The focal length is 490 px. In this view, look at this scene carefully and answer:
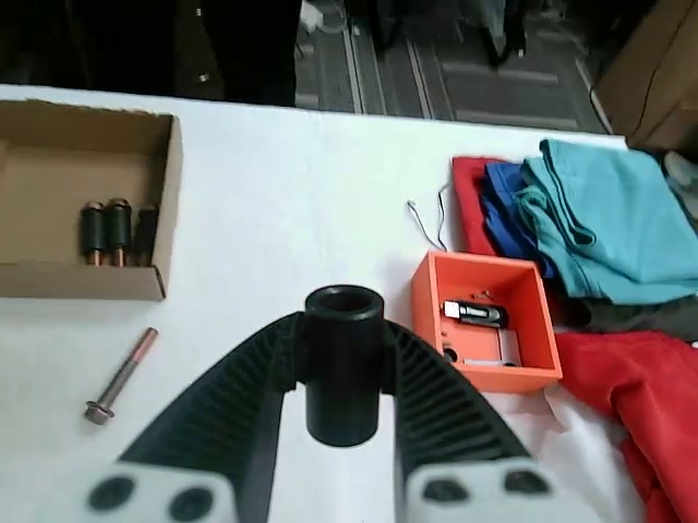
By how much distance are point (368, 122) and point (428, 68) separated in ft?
3.973

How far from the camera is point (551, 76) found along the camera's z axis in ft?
5.672

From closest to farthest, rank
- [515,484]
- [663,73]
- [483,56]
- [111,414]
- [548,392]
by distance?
[515,484]
[111,414]
[548,392]
[663,73]
[483,56]

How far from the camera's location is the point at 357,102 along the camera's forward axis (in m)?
1.493

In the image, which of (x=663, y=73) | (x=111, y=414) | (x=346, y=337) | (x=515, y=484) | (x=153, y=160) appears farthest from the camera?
(x=663, y=73)

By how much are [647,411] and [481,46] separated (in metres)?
1.649

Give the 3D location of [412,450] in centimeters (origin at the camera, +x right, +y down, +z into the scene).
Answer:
(1.0, 3.4, 8.8)

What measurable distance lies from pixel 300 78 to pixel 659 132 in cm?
114.6

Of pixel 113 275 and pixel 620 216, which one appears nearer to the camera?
pixel 113 275

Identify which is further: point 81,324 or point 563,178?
point 563,178

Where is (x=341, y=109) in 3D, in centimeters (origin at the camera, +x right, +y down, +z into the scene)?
(-5.2, -45.6, 147.2)

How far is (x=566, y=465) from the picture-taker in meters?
0.351

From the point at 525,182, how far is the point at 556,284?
11.1 centimetres

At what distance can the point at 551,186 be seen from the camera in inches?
17.74

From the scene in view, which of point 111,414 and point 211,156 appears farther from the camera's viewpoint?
point 211,156

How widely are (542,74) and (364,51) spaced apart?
63.4 cm

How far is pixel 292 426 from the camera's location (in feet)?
1.191

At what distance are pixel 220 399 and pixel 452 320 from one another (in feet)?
1.145

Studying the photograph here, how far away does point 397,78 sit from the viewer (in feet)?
5.156

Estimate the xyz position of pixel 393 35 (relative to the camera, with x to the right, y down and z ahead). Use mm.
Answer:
(107, -714, 1554)

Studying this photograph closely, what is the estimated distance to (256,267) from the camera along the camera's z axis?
424mm

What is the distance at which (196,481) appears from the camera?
0.076m

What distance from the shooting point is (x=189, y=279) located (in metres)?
0.407
